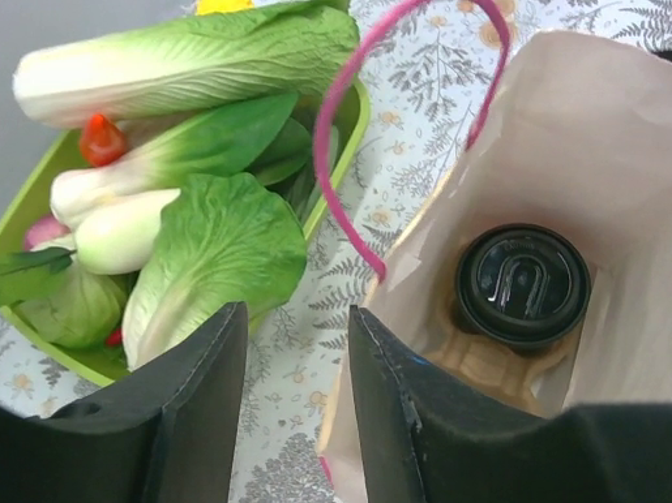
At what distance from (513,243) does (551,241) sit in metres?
0.025

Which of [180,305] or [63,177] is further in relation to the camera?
[63,177]

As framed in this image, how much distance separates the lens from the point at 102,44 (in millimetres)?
412

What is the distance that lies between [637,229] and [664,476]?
332mm

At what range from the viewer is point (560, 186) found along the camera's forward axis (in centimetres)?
32.6

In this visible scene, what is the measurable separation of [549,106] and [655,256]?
11.7cm

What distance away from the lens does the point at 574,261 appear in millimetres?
356

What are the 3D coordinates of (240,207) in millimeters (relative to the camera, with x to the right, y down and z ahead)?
(-71, -32, 375)

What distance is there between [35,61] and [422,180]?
0.364 m

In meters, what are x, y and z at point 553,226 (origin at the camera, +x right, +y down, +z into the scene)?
(0.151, -0.018, 0.365)

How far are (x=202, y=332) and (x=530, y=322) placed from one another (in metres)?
0.280

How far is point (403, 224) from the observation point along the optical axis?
0.505m

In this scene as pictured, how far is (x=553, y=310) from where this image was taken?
0.348 metres

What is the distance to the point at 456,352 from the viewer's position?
40.1 centimetres

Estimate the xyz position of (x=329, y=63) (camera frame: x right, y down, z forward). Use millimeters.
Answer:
(-6, -157, 427)

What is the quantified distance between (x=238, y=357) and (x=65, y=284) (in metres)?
0.326

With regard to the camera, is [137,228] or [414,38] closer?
[137,228]

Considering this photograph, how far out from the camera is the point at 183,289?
356mm

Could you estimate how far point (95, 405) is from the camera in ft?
0.240

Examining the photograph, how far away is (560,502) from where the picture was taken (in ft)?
0.121

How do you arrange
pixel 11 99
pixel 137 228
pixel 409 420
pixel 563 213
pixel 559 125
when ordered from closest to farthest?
pixel 409 420
pixel 559 125
pixel 563 213
pixel 137 228
pixel 11 99

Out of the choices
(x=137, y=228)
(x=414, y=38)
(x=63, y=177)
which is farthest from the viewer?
(x=414, y=38)
